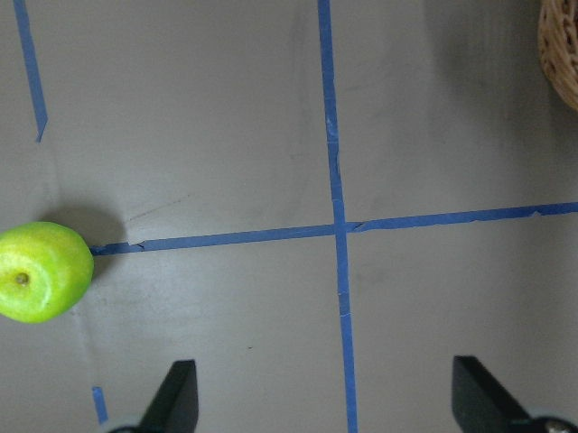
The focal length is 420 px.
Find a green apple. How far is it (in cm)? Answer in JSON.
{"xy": [47, 263], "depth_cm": 31.4}
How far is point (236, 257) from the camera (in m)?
0.376
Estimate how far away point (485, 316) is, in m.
0.394
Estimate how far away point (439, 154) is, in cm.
36.0
